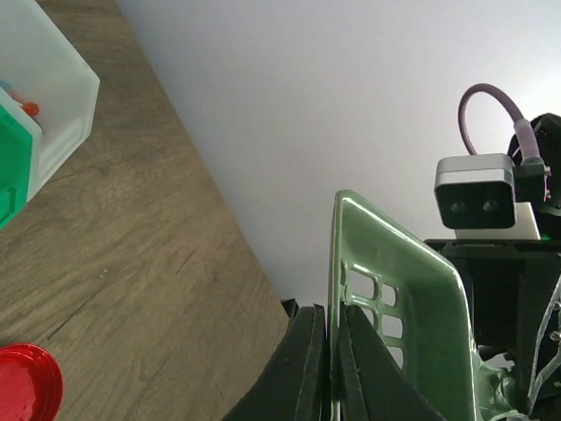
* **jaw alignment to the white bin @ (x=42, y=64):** 25.9 centimeters left; 2.1 centimeters up
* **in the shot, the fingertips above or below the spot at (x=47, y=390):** above
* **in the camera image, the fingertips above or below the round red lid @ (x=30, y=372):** above
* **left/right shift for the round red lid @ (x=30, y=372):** 21.7 centimeters left
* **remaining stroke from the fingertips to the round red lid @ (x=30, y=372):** 12.9 centimeters
